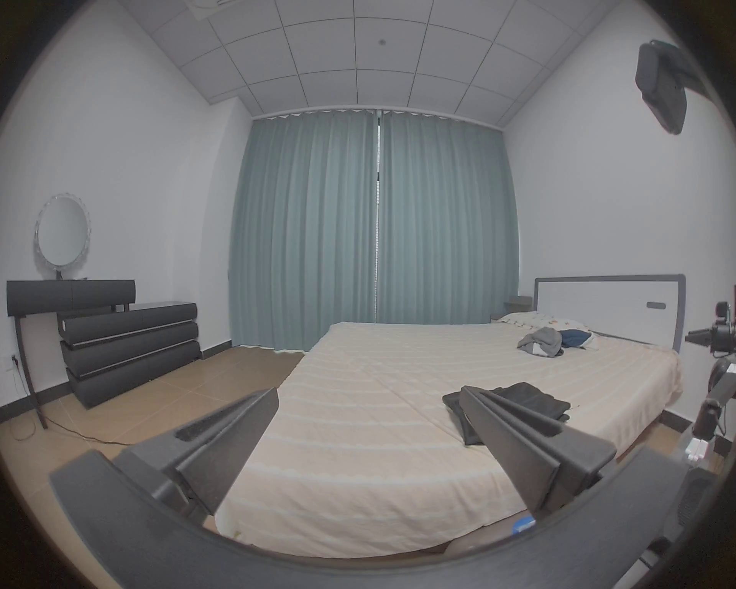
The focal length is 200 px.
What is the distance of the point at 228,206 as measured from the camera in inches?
70.54

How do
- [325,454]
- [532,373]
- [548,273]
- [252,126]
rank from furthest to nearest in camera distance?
[252,126] → [548,273] → [532,373] → [325,454]

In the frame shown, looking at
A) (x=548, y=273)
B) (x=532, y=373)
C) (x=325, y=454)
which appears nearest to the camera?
(x=325, y=454)

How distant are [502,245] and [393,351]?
6.275ft

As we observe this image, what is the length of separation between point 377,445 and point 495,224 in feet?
7.871

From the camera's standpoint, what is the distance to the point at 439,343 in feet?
3.612

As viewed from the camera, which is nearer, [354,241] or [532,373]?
[532,373]

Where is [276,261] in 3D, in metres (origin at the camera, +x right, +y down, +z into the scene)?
(-0.929, -0.341, 1.923)

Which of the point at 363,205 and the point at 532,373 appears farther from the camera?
the point at 363,205

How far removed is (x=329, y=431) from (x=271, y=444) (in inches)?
4.70

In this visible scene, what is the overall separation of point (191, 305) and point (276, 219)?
3.896 feet

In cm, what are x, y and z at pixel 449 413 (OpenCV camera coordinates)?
(20.3, 29.4, 42.5)

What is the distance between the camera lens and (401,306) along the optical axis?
6.349 feet

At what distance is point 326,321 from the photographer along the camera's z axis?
1.930 m

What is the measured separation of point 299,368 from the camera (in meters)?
0.670

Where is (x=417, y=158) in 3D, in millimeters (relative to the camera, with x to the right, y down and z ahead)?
(559, -1504, 1899)

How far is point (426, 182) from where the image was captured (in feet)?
6.256

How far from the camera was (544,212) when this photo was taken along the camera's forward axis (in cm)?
150.4

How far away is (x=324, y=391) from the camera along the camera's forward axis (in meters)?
0.530

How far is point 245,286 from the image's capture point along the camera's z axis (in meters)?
1.934

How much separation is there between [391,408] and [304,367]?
360mm

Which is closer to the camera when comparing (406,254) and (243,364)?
(243,364)

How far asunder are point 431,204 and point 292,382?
202.3cm
